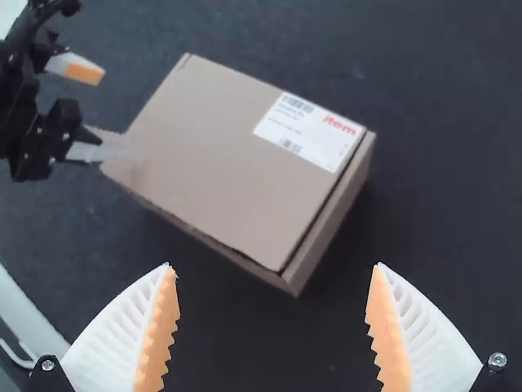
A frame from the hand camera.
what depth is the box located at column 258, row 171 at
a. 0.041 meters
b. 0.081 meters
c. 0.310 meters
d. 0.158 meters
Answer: c
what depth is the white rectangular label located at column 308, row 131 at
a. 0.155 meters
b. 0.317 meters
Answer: b
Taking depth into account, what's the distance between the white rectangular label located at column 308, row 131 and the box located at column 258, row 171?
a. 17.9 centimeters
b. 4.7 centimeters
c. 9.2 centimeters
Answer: b
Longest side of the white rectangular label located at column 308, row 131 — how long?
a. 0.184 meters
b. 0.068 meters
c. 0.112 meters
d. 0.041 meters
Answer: b
